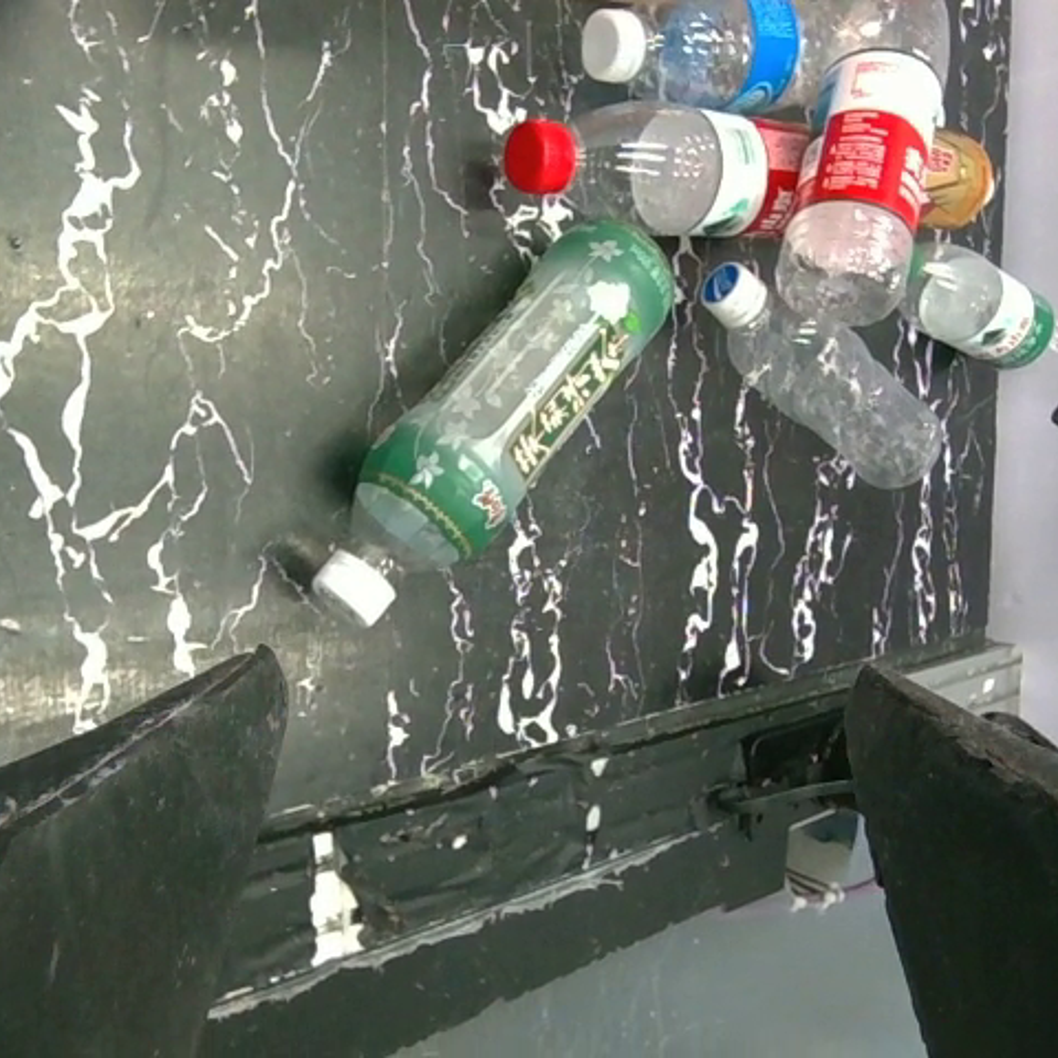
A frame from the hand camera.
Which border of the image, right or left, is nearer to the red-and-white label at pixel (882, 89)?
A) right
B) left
A) right
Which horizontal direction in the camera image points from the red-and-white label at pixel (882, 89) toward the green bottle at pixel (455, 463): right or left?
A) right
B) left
B) left
